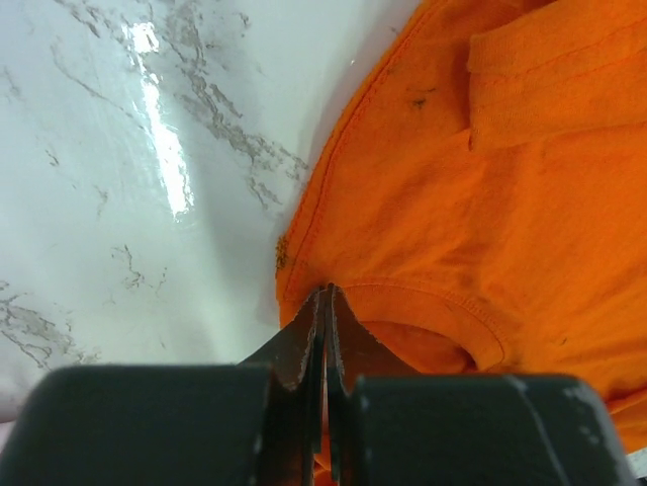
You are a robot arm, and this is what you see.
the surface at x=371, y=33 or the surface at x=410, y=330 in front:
The surface at x=371, y=33
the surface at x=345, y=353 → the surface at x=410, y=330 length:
10.0 centimeters
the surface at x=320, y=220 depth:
13.9 centimeters
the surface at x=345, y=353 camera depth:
8.6 centimeters
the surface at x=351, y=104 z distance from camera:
11.9 centimeters
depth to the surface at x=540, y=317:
20.1 centimeters
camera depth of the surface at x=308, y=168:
12.9 centimeters
